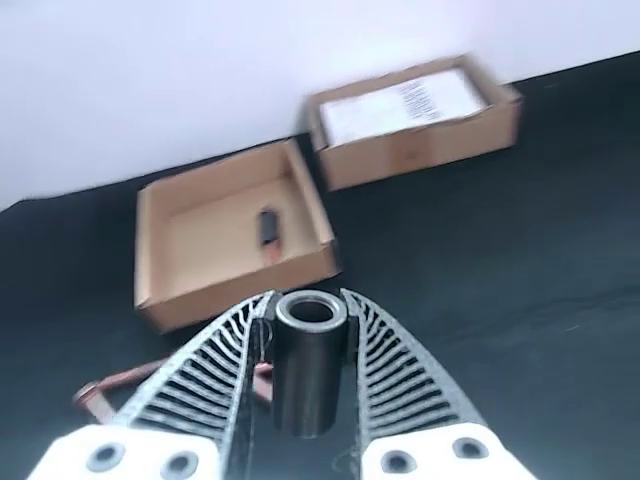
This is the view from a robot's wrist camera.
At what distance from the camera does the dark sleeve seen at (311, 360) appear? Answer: That's 120 millimetres.
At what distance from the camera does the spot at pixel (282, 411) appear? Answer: That's 131 millimetres.
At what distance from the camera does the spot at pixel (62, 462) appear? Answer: That's 71 millimetres.
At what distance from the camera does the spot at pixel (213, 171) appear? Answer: That's 459 millimetres.
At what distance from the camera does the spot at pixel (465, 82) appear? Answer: That's 466 millimetres.
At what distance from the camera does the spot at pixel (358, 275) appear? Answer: That's 376 millimetres.
